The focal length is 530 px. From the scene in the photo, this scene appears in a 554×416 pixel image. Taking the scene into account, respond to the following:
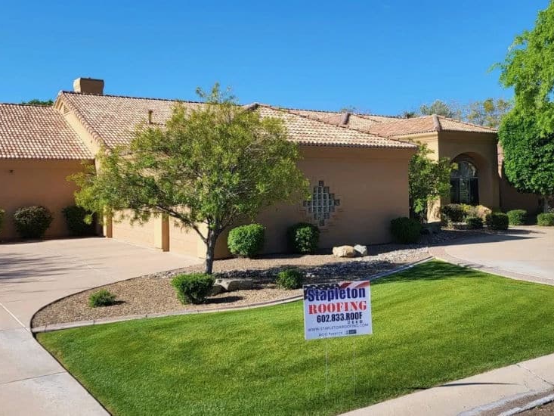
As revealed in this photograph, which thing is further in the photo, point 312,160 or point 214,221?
point 312,160

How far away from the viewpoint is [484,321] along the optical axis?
7786mm

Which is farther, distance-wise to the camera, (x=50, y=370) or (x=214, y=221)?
(x=214, y=221)

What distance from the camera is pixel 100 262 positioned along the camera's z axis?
51.9 feet

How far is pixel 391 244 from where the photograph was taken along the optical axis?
18.5 metres

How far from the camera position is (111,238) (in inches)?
933

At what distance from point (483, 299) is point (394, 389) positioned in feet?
13.7

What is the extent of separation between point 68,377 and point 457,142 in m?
25.3

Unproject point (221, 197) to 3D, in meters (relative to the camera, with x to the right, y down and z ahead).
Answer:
(-1.13, -0.22, 10.85)

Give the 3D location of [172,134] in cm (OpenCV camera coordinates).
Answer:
(-219, -155, 1128)

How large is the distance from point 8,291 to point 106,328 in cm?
445

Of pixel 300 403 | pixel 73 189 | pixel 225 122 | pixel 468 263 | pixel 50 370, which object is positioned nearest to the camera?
pixel 300 403

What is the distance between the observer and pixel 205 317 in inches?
346

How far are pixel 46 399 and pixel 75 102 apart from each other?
1006 inches

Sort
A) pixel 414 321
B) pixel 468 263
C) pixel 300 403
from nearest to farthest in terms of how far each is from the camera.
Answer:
pixel 300 403
pixel 414 321
pixel 468 263

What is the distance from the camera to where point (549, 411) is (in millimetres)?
5046

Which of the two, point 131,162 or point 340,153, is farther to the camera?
point 340,153

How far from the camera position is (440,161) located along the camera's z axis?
904 inches

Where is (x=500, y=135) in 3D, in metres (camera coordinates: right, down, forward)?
(11.92, -3.89, 28.18)

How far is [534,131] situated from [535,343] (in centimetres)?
2191

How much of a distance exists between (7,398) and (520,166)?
26.6 m

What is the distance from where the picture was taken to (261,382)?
5736mm

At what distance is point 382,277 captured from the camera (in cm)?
1223
